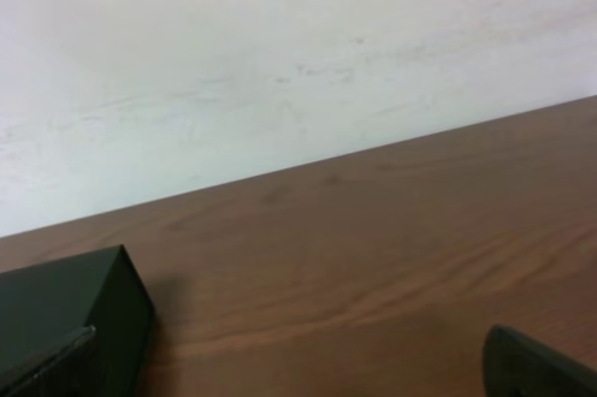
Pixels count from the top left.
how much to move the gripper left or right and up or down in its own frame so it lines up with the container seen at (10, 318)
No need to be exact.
21 centimetres to the left, 12 centimetres down.

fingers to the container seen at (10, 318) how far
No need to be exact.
28 centimetres.

